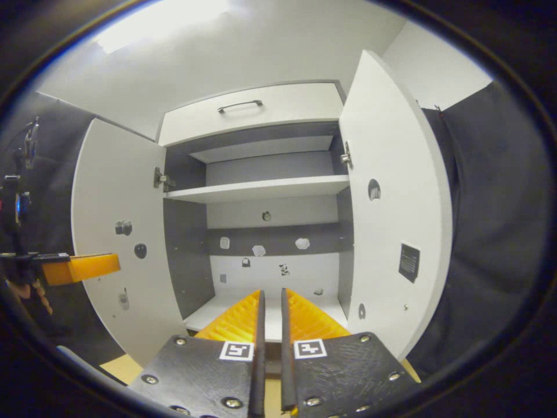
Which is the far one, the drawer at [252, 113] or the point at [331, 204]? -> The point at [331, 204]
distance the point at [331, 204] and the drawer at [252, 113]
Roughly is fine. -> 404 mm
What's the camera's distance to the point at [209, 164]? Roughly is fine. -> 618 mm
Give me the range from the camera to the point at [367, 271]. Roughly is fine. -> 278 mm
